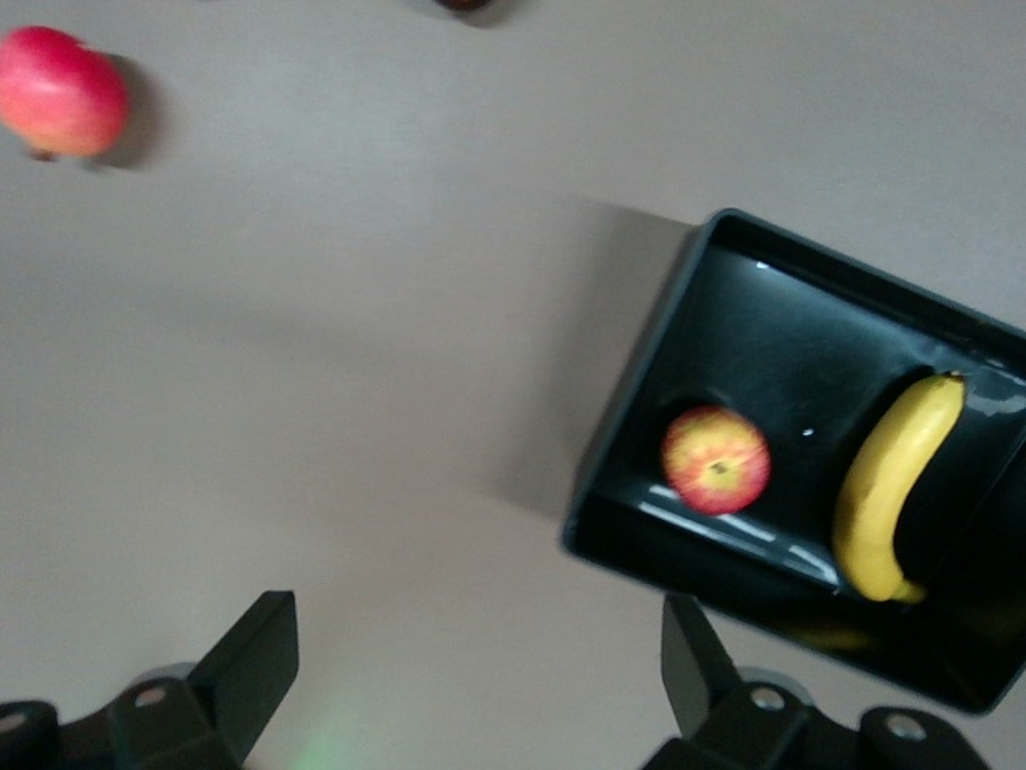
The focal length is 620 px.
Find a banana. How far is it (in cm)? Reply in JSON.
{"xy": [917, 424], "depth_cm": 43.9}
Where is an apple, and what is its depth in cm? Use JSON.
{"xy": [714, 449], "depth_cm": 42.7}
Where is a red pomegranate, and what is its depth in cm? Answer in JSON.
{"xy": [61, 89], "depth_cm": 40.3}
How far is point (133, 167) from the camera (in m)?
0.477
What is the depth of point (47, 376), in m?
0.531
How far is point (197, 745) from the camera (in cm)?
8.5
